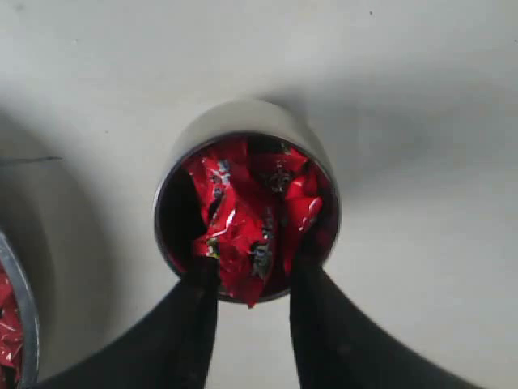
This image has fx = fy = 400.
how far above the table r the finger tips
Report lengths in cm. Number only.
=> 10.3
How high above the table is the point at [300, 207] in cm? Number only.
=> 7.0
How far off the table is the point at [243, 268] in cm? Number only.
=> 8.2
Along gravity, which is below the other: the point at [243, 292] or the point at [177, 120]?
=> point at [177, 120]
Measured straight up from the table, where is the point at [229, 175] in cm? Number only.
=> 7.0
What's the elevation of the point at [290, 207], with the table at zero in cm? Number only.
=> 6.7
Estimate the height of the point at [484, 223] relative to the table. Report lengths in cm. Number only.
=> 0.0
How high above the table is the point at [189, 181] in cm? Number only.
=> 6.9
